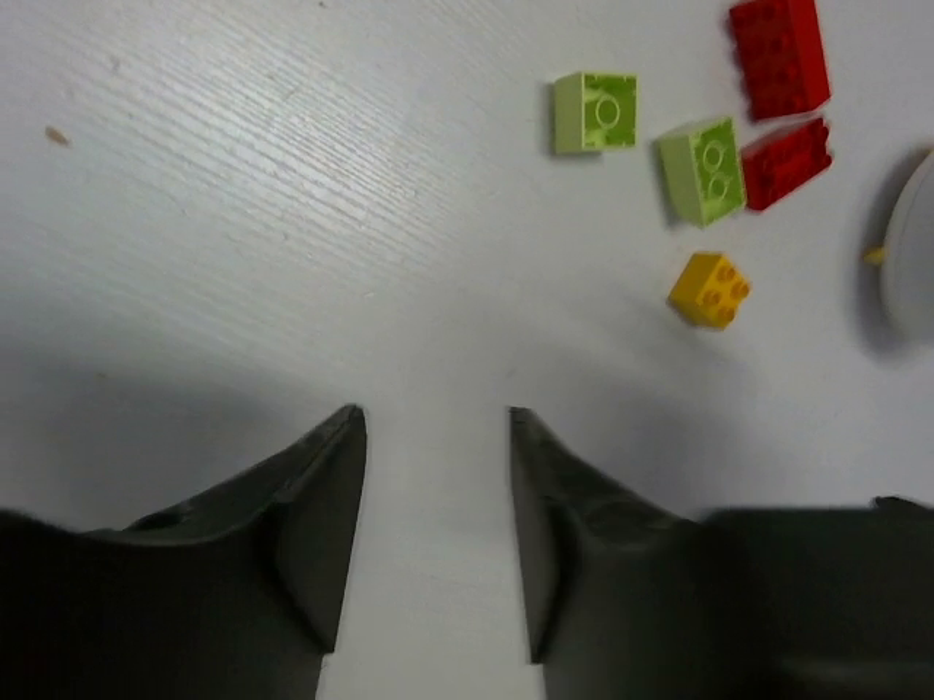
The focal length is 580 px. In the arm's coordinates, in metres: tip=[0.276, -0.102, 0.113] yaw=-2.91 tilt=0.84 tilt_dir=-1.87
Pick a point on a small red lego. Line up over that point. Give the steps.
Small red lego: pixel (793, 153)
Spot straight below the gripper: (324, 356)
Gap right in the image ≈ 0.253 m
Gap up in the image ≈ 0.094 m
Image right, in the arm's axes = (cos(yaw), sin(yaw)) = (cos(-2.91), sin(-2.91)) = (-0.973, -0.230)
Image up, in the arm's axes = (-sin(yaw), cos(yaw)) = (0.230, -0.973)
Move = gap right * image right + gap up * image up = 0.253 * (-0.973, -0.230) + 0.094 * (0.230, -0.973) = (-0.225, -0.150) m
Target = tip + move = (0.276, -0.102) + (-0.225, -0.150) = (0.051, -0.252) m
Distance to move = sqrt((-0.225)^2 + (-0.150)^2) = 0.270 m
Lined up before the move (within 0.02 m)? 0.270 >= 0.02, so no
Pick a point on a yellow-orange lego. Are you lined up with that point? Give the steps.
Yellow-orange lego: pixel (708, 295)
Spot straight below the gripper: (324, 356)
Gap right in the image ≈ 0.198 m
Gap up in the image ≈ 0.019 m
Image right, in the arm's axes = (cos(yaw), sin(yaw)) = (cos(-2.91), sin(-2.91)) = (-0.973, -0.230)
Image up, in the arm's axes = (-sin(yaw), cos(yaw)) = (0.230, -0.973)
Move = gap right * image right + gap up * image up = 0.198 * (-0.973, -0.230) + 0.019 * (0.230, -0.973) = (-0.188, -0.064) m
Target = tip + move = (0.276, -0.102) + (-0.188, -0.064) = (0.088, -0.166) m
Distance to move = sqrt((-0.188)^2 + (-0.064)^2) = 0.199 m
Lined up (within 0.02 m)? 0.199 >= 0.02, so no
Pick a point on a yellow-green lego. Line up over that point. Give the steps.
Yellow-green lego: pixel (594, 102)
Spot straight below the gripper: (324, 356)
Gap right in the image ≈ 0.116 m
Gap up in the image ≈ 0.105 m
Image right, in the arm's axes = (cos(yaw), sin(yaw)) = (cos(-2.91), sin(-2.91)) = (-0.973, -0.230)
Image up, in the arm's axes = (-sin(yaw), cos(yaw)) = (0.230, -0.973)
Move = gap right * image right + gap up * image up = 0.116 * (-0.973, -0.230) + 0.105 * (0.230, -0.973) = (-0.089, -0.129) m
Target = tip + move = (0.276, -0.102) + (-0.089, -0.129) = (0.187, -0.231) m
Distance to move = sqrt((-0.089)^2 + (-0.129)^2) = 0.157 m
Lined up before the move (within 0.02 m)? 0.157 >= 0.02, so no
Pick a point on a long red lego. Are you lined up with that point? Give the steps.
Long red lego: pixel (780, 47)
Spot straight below the gripper: (324, 356)
Gap right in the image ≈ 0.223 m
Gap up in the image ≈ 0.141 m
Image right, in the arm's axes = (cos(yaw), sin(yaw)) = (cos(-2.91), sin(-2.91)) = (-0.973, -0.230)
Image up, in the arm's axes = (-sin(yaw), cos(yaw)) = (0.230, -0.973)
Move = gap right * image right + gap up * image up = 0.223 * (-0.973, -0.230) + 0.141 * (0.230, -0.973) = (-0.185, -0.188) m
Target = tip + move = (0.276, -0.102) + (-0.185, -0.188) = (0.091, -0.290) m
Distance to move = sqrt((-0.185)^2 + (-0.188)^2) = 0.264 m
Lined up (within 0.02 m)? 0.264 >= 0.02, so no
